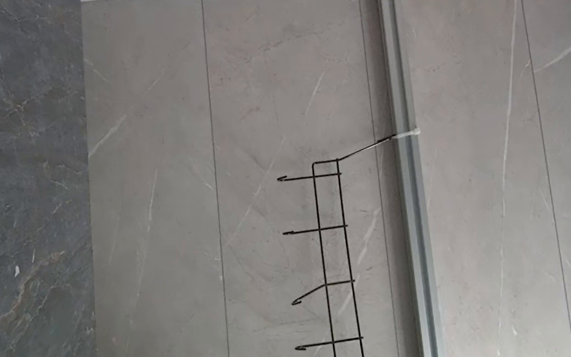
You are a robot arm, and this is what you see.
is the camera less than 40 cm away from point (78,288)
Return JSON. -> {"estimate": false}
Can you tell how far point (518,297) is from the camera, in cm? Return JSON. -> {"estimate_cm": 66.4}
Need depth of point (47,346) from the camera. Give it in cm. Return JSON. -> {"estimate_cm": 45.8}
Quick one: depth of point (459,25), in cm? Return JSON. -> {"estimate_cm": 71.2}
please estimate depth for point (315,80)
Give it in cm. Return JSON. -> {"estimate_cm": 69.7}
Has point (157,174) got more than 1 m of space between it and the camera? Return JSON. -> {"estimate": false}
